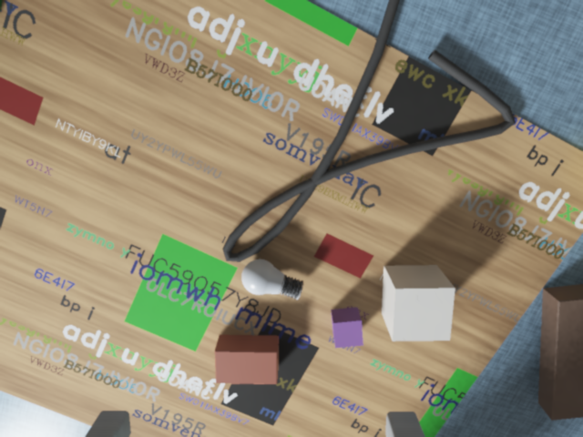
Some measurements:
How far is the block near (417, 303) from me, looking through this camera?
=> 10.8 inches
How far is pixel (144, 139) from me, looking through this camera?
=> 11.1 inches
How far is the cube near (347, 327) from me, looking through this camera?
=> 11.8 inches
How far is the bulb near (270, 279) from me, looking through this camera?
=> 11.3 inches
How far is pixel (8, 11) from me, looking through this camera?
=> 10.3 inches
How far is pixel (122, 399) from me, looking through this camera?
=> 13.3 inches
